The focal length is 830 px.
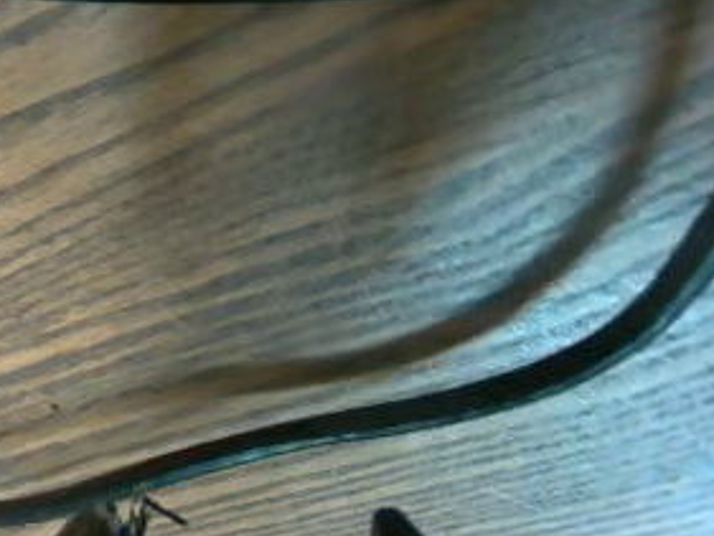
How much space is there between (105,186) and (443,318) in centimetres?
5.1

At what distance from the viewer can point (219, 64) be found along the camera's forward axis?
10.0 centimetres

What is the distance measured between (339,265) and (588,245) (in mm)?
32

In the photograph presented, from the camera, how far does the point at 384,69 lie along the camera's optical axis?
9.9 cm

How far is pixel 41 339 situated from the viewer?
0.129 metres

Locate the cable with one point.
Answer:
(296, 430)

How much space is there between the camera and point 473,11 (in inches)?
3.69

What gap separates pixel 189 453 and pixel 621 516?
7.0cm

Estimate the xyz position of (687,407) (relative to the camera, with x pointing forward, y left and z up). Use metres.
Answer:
(0.123, -0.046, -0.020)

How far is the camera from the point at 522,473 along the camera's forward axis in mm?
133

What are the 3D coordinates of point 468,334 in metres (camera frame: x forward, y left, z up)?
(0.119, -0.015, -0.009)

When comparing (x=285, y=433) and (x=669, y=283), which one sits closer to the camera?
(x=669, y=283)

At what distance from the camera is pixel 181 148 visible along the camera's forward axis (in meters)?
0.107

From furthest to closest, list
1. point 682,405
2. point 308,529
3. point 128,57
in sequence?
1. point 308,529
2. point 682,405
3. point 128,57

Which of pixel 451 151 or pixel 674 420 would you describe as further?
pixel 674 420

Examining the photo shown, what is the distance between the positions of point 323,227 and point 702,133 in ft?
0.154

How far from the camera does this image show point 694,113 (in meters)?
0.098

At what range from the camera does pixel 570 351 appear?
11.9 cm
